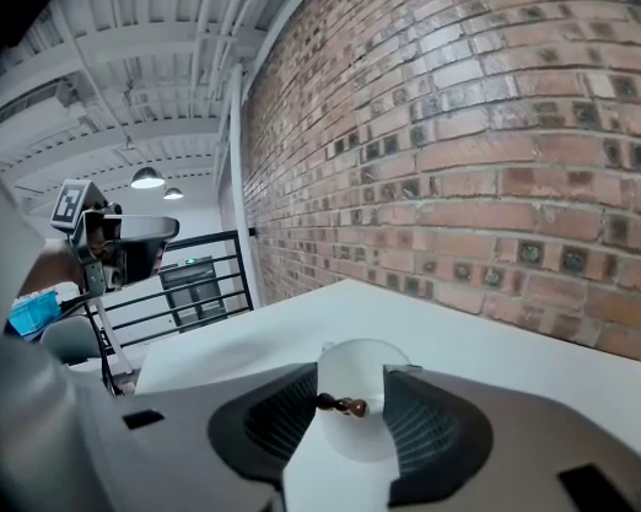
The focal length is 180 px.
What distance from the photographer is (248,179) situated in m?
1.878

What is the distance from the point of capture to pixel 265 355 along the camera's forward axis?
29.7 cm

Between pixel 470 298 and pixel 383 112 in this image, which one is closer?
pixel 470 298

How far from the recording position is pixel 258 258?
196.6cm

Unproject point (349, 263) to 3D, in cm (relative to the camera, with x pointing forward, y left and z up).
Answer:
(66.7, -10.4, -2.6)

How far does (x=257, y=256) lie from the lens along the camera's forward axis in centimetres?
199.6

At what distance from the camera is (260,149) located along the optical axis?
140.6cm

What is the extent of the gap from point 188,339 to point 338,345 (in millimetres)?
400

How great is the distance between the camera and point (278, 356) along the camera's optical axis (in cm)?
29.2

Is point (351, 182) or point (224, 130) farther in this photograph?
point (224, 130)

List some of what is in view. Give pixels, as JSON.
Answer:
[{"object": "cup", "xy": [357, 425]}]

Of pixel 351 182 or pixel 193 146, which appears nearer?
pixel 351 182

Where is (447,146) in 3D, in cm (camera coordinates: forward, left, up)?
(31.1, -26.0, 24.2)

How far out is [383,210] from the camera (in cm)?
49.4

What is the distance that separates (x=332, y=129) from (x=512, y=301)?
2.487 feet

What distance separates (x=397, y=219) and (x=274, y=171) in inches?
39.54

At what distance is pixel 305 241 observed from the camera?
37.21 inches

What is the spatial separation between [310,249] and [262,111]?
51.14 inches
